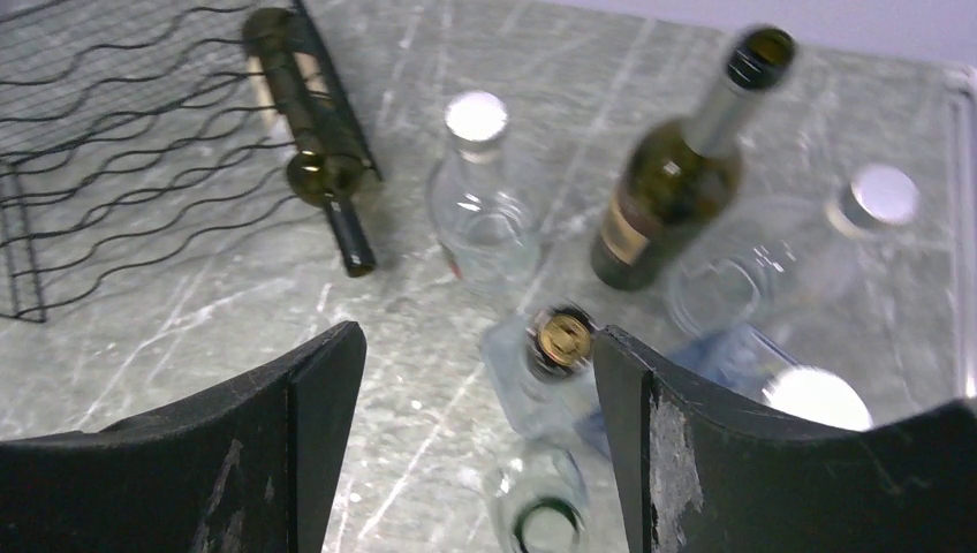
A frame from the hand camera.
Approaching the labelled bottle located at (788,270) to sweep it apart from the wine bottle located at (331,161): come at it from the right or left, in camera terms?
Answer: left
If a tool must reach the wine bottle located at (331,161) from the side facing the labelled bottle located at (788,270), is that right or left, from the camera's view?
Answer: right
